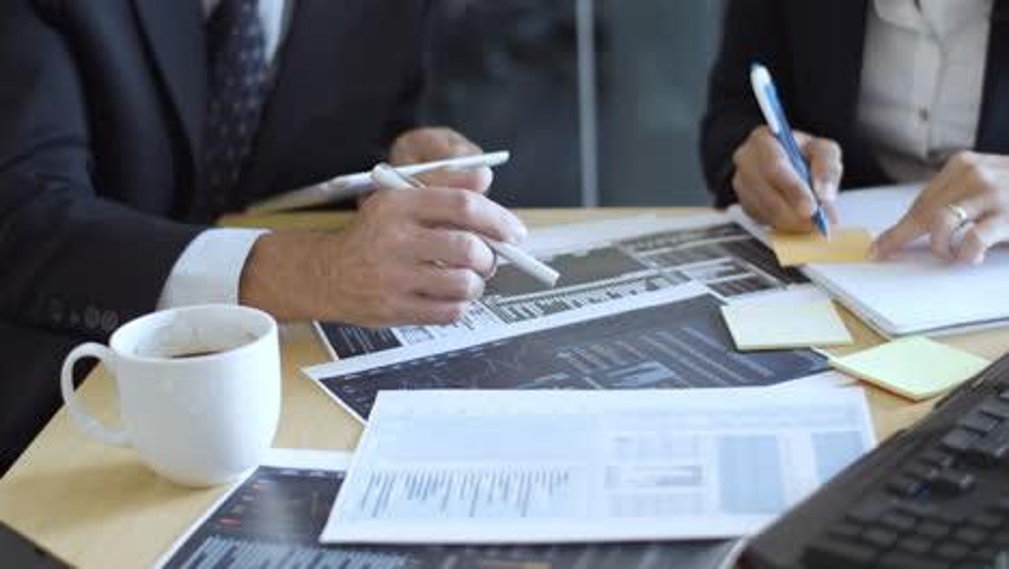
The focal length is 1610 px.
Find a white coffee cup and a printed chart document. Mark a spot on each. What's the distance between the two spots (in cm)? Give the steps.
White coffee cup: pixel (190, 391), depth: about 86.5 cm
Printed chart document: pixel (589, 462), depth: about 89.2 cm
Gap across the image: about 22.0 cm
Depth gap = 89.2 - 86.5 = 2.7 cm
Total distance = sqrt(gap across the image^2 + depth gap^2) = sqrt(22.0^2 + 2.7^2) = 22.2 cm
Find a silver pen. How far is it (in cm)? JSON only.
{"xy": [494, 244], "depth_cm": 103.7}
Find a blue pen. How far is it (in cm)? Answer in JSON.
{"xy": [783, 132], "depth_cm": 123.5}
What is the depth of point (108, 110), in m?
1.291
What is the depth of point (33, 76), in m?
1.213
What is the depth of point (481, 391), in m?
0.982
